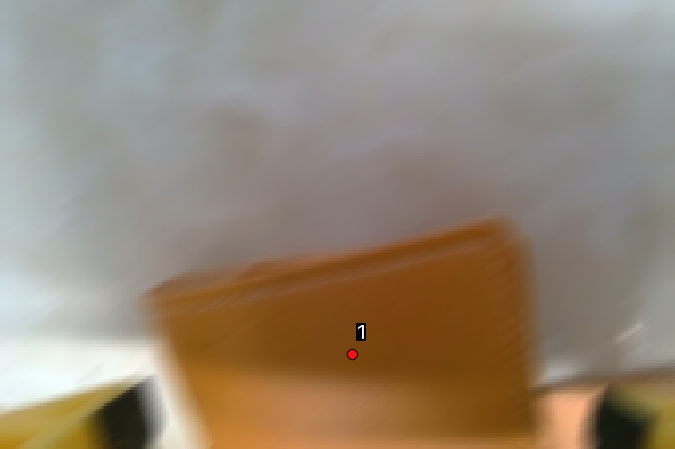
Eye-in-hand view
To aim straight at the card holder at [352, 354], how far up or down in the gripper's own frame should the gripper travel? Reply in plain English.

You need 0.6 inches up.

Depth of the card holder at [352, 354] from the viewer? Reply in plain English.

3.4 inches, roughly.

